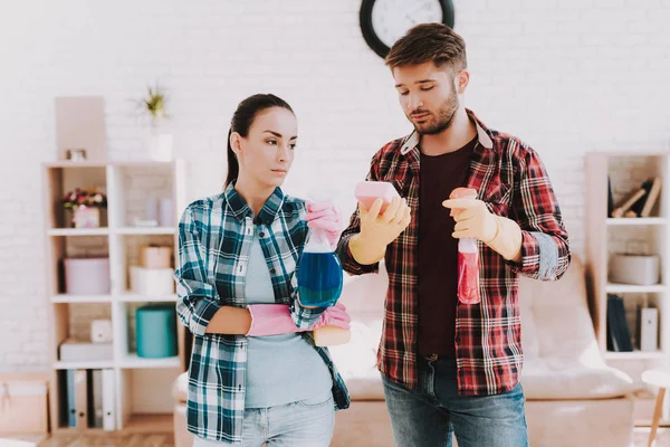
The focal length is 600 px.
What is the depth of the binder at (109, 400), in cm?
327.7
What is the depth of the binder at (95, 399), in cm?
329.9
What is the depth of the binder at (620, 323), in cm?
330.5
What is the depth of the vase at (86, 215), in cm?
328.9
